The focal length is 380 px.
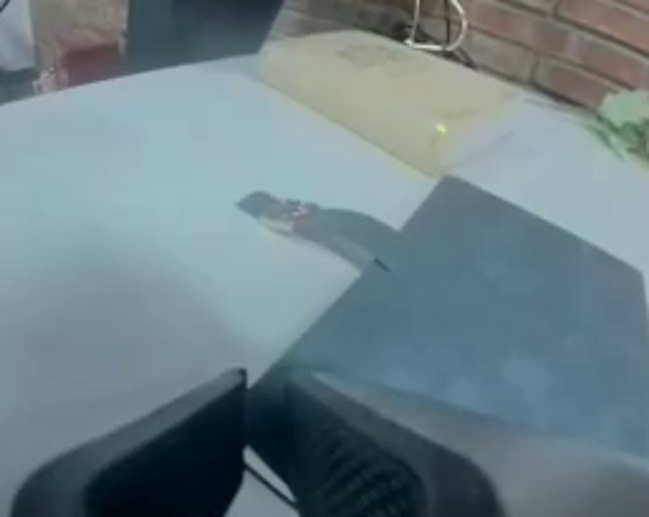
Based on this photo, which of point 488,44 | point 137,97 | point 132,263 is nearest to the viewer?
point 132,263

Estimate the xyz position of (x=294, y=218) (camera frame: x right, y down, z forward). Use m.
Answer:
(-0.018, -0.023, 0.221)

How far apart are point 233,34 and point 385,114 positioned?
1.253 feet

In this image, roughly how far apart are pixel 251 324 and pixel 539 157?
348 mm

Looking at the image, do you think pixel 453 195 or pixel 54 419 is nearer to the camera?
pixel 54 419

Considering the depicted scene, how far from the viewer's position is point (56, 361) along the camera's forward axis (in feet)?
0.435

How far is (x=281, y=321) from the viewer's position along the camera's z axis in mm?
171

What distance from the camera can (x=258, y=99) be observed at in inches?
12.99

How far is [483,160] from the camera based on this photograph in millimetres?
324

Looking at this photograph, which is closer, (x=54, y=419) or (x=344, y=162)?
(x=54, y=419)

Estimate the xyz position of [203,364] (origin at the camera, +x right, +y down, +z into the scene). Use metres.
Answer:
(-0.048, 0.044, 0.149)

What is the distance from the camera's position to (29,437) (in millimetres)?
110

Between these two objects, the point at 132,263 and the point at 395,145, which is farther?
the point at 395,145

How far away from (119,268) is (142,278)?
14 millimetres

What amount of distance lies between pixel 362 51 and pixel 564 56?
413 millimetres

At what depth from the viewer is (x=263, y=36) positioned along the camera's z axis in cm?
65.3

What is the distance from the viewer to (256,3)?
525mm

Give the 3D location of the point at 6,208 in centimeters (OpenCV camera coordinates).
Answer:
(-18.7, -2.3, 17.8)

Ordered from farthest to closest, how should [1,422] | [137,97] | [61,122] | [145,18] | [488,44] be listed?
[488,44] > [145,18] > [137,97] > [61,122] > [1,422]

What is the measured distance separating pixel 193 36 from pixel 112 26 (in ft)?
4.005

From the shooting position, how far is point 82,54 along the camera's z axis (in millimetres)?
1121

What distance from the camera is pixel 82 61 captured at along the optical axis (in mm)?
1140
